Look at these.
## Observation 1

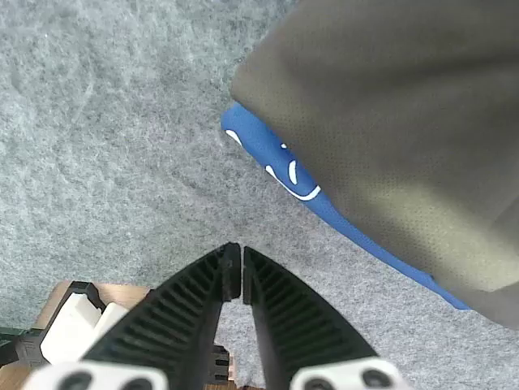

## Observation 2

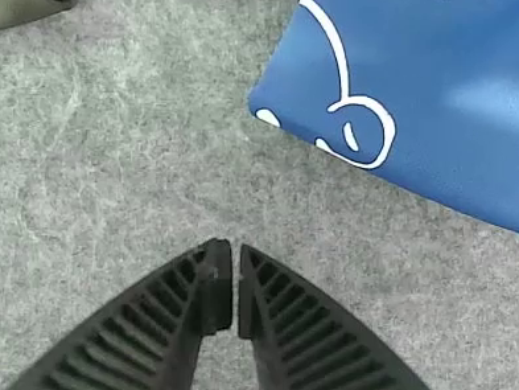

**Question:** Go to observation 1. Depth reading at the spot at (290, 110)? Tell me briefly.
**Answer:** Roughly 13.2 centimeters.

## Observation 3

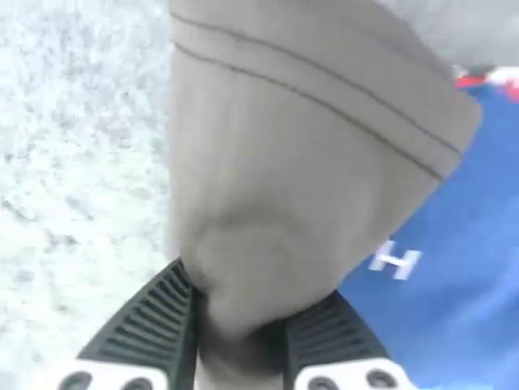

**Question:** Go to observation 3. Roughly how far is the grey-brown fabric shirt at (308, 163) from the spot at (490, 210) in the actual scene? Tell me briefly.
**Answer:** The distance is about 10.7 centimeters.

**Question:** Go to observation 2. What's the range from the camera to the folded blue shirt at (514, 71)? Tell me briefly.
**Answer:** Estimated at 20.3 centimeters.

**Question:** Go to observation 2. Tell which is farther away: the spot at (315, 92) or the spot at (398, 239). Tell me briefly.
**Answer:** I'd go with the spot at (398, 239).

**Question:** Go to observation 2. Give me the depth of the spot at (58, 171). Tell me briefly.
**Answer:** I'd estimate 25.4 centimeters.

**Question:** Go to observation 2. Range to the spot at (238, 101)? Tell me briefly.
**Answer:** Estimated at 25.7 centimeters.

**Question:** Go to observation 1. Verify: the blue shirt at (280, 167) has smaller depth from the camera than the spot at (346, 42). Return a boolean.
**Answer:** false

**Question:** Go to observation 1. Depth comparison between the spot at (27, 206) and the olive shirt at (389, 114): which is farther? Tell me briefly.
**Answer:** The spot at (27, 206).

